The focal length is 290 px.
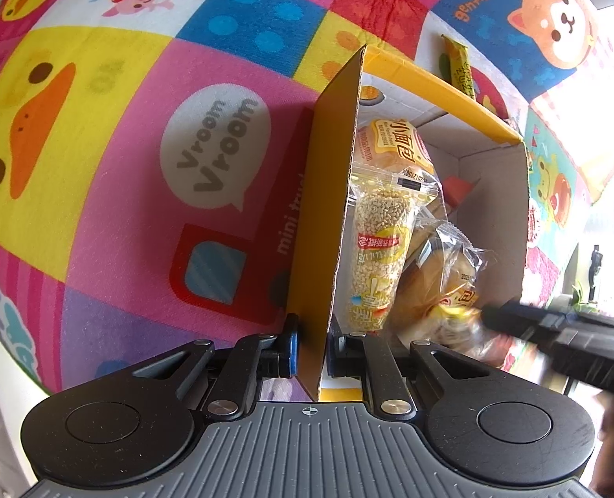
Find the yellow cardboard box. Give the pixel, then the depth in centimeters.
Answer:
(331, 212), 13.0 centimeters

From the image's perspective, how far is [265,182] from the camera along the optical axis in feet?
0.622

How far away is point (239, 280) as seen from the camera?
0.610 feet

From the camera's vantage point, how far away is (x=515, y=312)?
0.159 meters

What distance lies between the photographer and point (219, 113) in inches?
6.97

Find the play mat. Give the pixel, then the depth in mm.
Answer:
[111, 157], 155 mm

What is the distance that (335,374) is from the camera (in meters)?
0.102

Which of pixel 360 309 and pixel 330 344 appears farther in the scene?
pixel 360 309

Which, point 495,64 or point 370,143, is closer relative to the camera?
point 370,143

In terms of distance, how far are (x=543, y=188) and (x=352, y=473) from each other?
1.483 ft

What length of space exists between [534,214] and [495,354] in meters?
0.248

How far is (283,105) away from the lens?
19.1 cm

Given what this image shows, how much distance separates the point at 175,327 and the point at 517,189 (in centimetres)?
25.5

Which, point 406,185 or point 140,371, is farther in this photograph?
point 406,185

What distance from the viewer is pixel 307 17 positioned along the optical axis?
0.194m

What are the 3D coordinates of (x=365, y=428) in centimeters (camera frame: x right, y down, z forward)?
(1.2, 3.7, 5.2)

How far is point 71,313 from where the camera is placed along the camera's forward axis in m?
0.148

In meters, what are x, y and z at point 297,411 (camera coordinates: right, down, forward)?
(-0.002, 0.036, 0.059)

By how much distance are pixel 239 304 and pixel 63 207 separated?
0.141m
